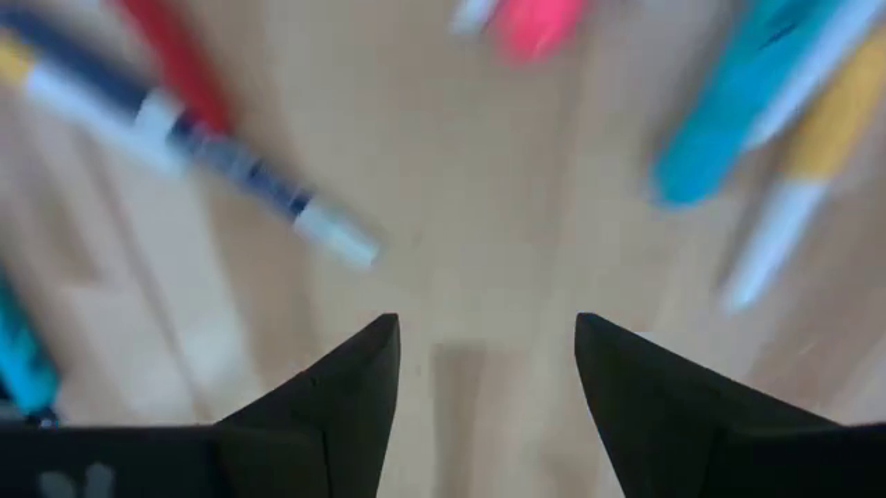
<question>To approach the marker at (835, 123) from its side facing away from the gripper, should you come in from the right or left, in the camera's view?</question>
<answer>right</answer>
<question>Which way, right or left, would I slide the gripper in a photo edit to move it away from the marker at (835, 123)?</question>
<answer>left</answer>
